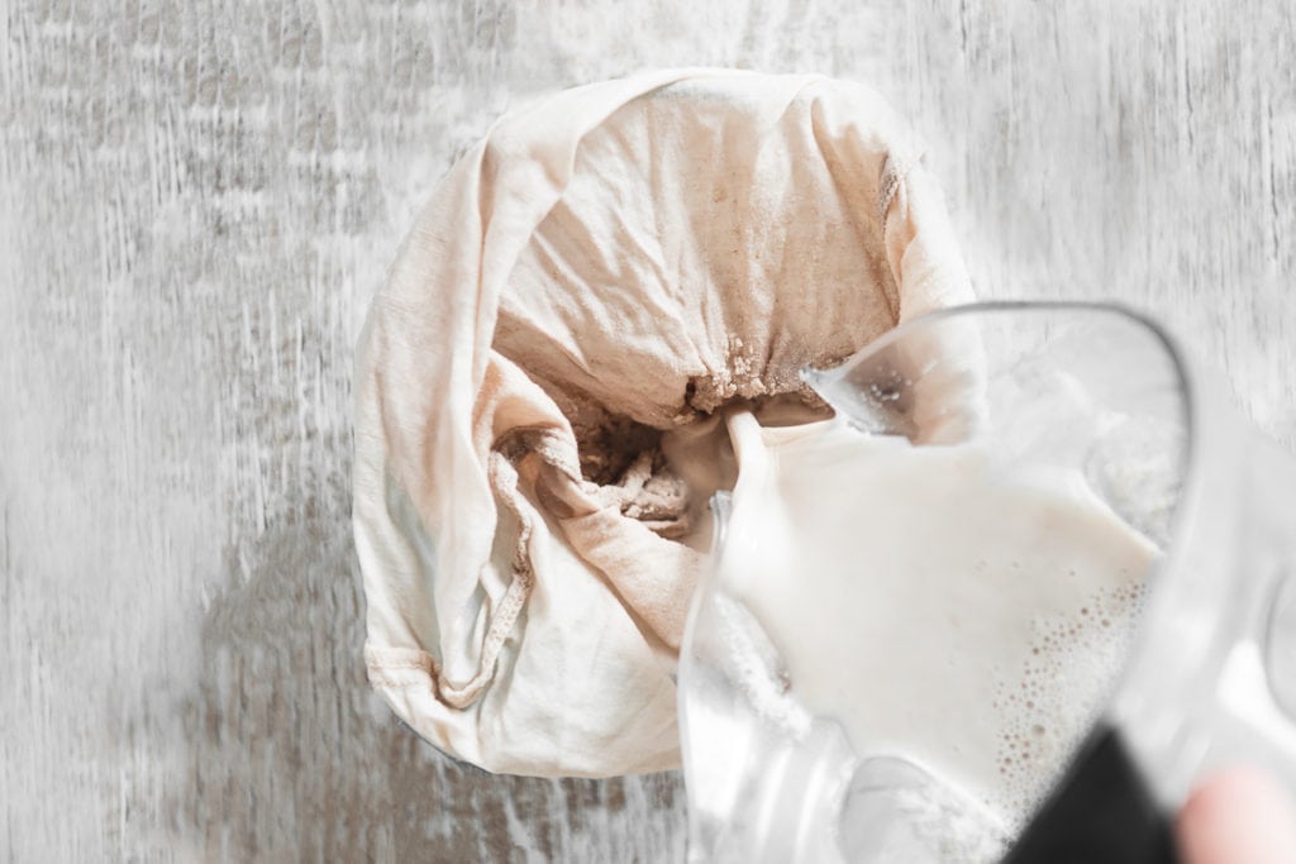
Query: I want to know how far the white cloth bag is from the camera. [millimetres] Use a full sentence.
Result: The white cloth bag has a depth from the camera of 508 mm.
